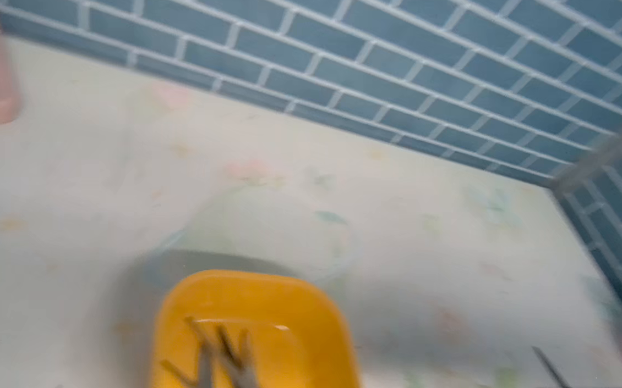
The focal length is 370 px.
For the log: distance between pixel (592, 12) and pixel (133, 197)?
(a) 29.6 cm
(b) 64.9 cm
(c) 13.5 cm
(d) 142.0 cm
b
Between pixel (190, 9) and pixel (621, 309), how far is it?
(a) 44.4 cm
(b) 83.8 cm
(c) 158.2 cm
b
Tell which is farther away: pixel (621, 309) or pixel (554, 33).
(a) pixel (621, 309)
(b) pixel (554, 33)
a
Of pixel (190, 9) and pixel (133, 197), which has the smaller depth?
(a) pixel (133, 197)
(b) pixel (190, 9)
a
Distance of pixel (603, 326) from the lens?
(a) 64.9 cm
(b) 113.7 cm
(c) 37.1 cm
a
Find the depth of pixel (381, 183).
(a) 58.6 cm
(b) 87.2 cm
a
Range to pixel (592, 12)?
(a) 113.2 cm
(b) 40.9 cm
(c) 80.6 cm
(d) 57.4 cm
d
